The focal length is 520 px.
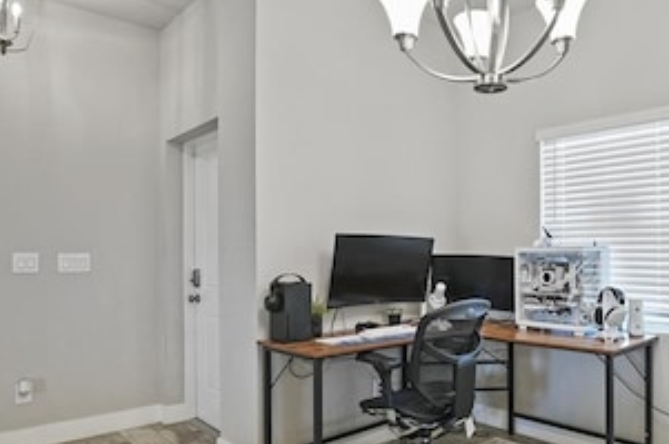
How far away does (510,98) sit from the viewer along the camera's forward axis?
3501 mm

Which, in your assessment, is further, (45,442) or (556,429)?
(45,442)

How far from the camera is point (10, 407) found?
152 inches

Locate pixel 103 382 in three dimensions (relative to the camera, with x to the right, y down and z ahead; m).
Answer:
(-1.51, 1.16, 4.13)

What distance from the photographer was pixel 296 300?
294cm

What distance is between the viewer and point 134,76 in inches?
173

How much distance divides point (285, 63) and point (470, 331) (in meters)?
1.88

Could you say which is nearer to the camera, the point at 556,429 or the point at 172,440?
the point at 556,429

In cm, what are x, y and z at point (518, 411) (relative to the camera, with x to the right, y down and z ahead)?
(128, 132, 327)

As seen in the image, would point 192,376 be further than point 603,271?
Yes

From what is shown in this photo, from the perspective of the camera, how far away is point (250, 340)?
312 cm

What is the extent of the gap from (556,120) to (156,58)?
3.02 m

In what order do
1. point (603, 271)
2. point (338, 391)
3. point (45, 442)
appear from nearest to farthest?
point (603, 271), point (338, 391), point (45, 442)

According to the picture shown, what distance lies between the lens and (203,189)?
169 inches

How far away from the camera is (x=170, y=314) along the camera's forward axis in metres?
4.35

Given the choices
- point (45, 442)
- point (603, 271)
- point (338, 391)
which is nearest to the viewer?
point (603, 271)

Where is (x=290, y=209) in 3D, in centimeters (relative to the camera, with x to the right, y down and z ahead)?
(-19, -6, 318)

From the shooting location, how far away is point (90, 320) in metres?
4.15

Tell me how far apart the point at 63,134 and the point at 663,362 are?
13.6ft

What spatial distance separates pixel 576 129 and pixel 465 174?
3.21 ft

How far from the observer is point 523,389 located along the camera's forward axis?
3.28 meters

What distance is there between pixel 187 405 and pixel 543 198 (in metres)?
3.09

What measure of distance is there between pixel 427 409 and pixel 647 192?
178 cm
